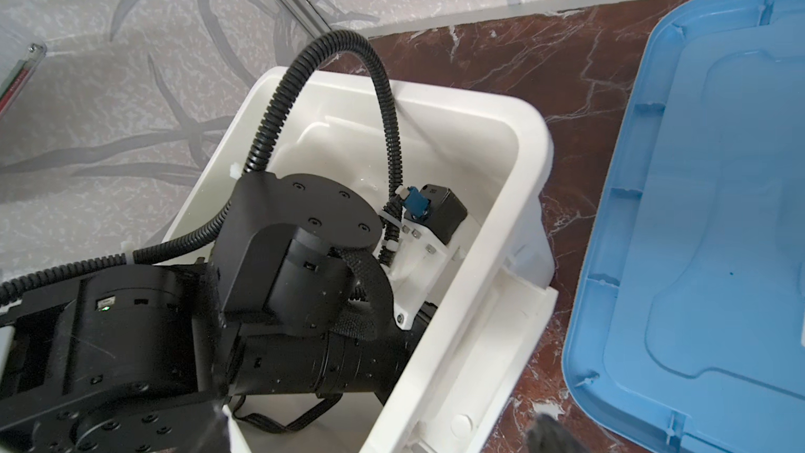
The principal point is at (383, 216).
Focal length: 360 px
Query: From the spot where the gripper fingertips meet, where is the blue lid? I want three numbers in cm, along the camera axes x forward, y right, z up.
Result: (12.8, 22.4, -2.2)
